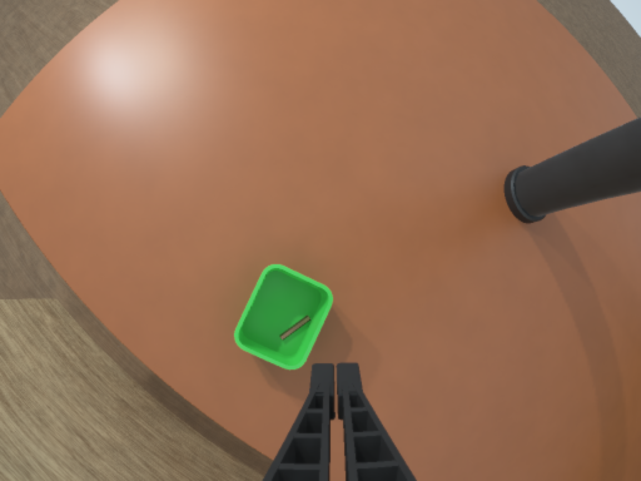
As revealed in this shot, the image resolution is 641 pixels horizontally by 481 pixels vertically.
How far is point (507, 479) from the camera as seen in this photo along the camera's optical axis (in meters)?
0.380

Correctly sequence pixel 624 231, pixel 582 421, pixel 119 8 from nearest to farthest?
pixel 119 8 → pixel 582 421 → pixel 624 231

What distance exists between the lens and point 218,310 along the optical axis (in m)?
0.358

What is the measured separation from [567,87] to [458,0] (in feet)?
0.992

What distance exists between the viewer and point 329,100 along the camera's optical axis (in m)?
0.416

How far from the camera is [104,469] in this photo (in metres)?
0.445

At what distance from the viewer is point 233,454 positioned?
879mm

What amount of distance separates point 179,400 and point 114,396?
8.91 inches

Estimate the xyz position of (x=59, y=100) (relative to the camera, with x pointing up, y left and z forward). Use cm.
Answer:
(21.2, 39.6, 35.5)

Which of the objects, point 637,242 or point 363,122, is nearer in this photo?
point 363,122

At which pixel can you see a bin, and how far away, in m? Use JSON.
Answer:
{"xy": [281, 315], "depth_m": 0.365}

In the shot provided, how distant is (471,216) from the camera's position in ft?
1.396

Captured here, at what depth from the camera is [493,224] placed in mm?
430

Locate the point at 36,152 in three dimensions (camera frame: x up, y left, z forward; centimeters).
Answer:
(12.9, 41.3, 34.0)

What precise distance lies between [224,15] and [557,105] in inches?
25.13

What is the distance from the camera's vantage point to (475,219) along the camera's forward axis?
426 millimetres

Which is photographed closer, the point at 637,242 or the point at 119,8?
the point at 119,8

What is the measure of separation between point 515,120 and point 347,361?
47.2cm
